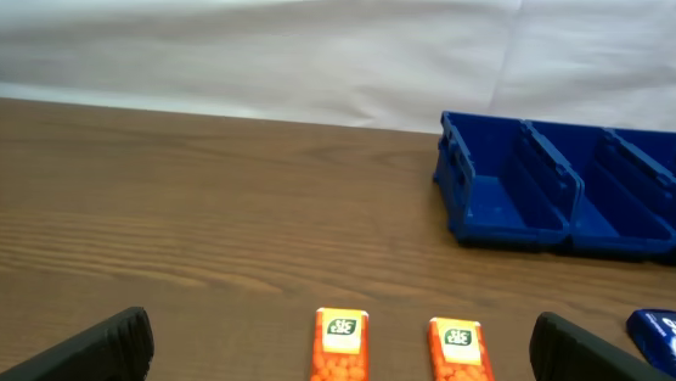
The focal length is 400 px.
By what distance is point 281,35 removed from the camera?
53.9cm

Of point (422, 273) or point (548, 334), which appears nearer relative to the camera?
point (548, 334)

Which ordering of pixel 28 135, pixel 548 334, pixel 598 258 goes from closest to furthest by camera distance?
pixel 548 334
pixel 598 258
pixel 28 135

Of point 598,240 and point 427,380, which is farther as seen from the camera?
point 598,240

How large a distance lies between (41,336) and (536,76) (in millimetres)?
620

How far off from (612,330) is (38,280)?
45.6cm

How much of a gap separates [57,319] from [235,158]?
10.48 inches

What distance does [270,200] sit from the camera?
0.426m

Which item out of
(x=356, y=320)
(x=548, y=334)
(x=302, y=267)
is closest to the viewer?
(x=548, y=334)

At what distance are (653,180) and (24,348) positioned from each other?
54.1 cm

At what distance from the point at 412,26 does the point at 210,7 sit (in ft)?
0.890

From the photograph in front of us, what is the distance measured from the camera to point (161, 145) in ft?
1.671

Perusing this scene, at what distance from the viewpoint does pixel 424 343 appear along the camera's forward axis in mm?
287

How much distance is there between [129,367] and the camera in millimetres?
90

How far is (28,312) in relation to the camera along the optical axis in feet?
0.917

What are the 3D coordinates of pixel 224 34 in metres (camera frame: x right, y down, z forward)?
(-0.157, -0.215, 0.542)

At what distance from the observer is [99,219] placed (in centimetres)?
37.3

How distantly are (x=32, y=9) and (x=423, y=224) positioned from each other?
60.3 centimetres

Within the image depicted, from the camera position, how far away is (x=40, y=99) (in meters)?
0.604

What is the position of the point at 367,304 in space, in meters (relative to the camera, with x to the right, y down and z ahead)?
(0.024, 0.091, 0.314)

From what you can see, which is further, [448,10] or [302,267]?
[448,10]

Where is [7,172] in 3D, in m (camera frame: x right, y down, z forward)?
(-0.367, -0.020, 0.429)

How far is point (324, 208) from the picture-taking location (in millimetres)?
421
